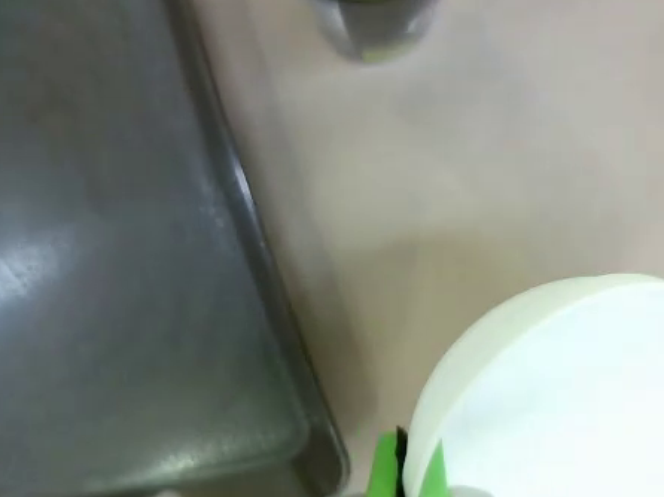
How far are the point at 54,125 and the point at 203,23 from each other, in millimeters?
81 mm
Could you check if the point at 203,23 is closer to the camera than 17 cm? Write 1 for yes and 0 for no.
0
